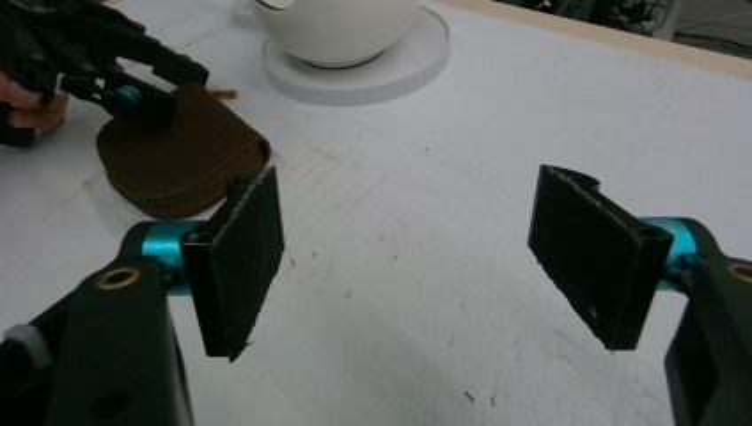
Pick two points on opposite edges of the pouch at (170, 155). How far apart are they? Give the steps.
True span: about 8.4 cm
Endpoints: (121, 194), (229, 110)
Span in the image = sqrt((229 - 121)^2 + (194 - 110)^2) = 137 px
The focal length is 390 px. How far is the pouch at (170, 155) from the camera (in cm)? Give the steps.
Depth = focal length * true span / span in the image = 390 * 8.4 / 137 = 23.9 cm
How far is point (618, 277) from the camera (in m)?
0.078
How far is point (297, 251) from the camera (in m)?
0.216
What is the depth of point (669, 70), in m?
0.296
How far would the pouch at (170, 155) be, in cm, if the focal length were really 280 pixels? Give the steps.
Depth = focal length * true span / span in the image = 280 * 8.4 / 137 = 17.2 cm
